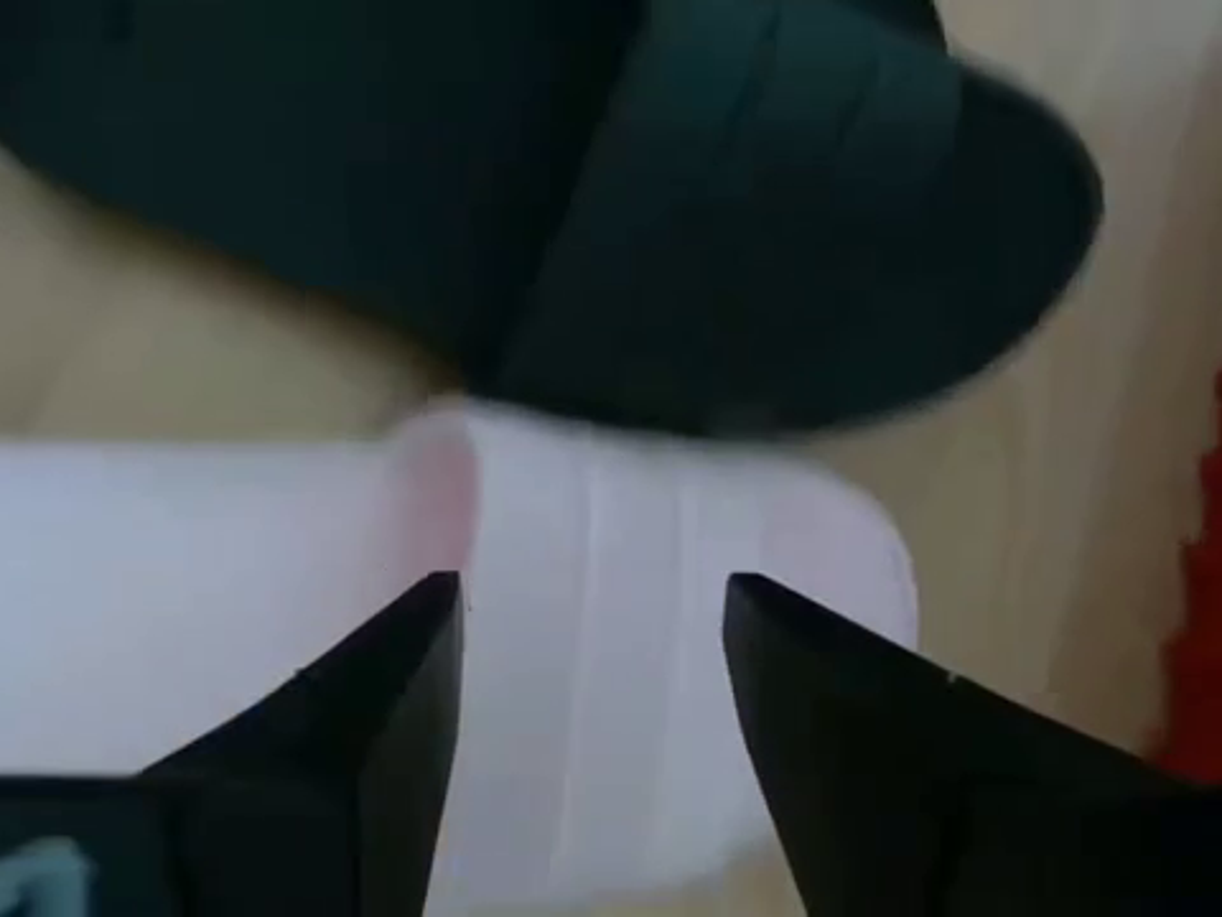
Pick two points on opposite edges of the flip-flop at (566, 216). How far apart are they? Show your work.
True span ≈ 20.7 cm
Endpoints: (136, 216), (1098, 216)
Span in the image = 1098 − 136 = 962 px
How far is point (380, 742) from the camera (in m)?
0.06
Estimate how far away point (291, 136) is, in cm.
16.6
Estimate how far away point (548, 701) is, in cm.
15.0
